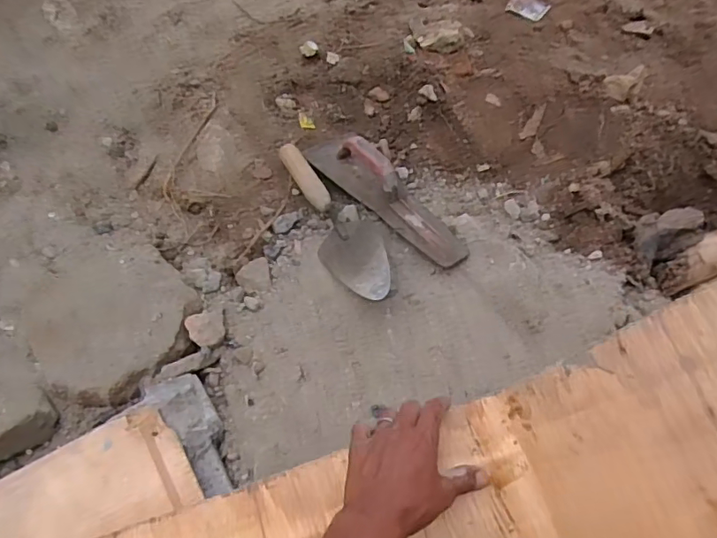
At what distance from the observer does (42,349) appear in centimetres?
67.1

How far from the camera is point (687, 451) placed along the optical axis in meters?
0.370

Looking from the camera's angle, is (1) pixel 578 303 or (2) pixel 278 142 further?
(2) pixel 278 142

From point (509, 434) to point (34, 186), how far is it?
76.5cm

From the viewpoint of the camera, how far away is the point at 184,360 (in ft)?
2.204

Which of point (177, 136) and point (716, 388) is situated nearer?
point (716, 388)

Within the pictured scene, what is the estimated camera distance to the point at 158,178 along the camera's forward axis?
2.721 feet

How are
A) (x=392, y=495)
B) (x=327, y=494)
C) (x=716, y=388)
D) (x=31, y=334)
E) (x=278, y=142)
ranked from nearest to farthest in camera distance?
1. (x=716, y=388)
2. (x=392, y=495)
3. (x=327, y=494)
4. (x=31, y=334)
5. (x=278, y=142)

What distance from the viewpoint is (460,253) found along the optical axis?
0.761 metres

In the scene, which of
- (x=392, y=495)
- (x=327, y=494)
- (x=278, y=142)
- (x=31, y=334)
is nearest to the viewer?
(x=392, y=495)

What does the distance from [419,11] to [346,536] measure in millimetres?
977

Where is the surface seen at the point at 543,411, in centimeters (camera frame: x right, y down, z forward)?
(16.0, 12.3, 47.1)

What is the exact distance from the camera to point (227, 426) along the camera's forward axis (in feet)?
2.142

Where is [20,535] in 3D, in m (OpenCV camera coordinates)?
(-0.349, 0.275, 0.561)

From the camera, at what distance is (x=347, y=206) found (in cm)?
79.9

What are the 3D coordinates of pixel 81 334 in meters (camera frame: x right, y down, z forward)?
(-0.346, 0.082, 0.680)

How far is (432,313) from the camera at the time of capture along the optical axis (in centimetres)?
71.2

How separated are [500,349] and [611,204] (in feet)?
1.027

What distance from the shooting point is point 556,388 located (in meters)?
0.458

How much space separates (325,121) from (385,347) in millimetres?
405

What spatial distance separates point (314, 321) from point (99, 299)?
0.922 feet

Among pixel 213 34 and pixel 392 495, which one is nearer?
pixel 392 495

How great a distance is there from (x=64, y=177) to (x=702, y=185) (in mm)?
1023
